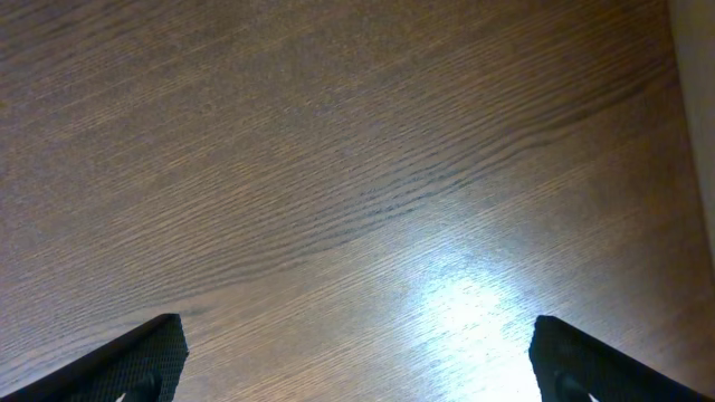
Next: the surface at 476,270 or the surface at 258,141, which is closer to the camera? the surface at 258,141
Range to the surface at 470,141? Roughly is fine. about 24 cm
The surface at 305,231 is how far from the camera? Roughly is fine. about 24 cm
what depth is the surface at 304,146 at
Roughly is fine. about 23 cm
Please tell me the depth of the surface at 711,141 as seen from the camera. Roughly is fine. about 26 cm
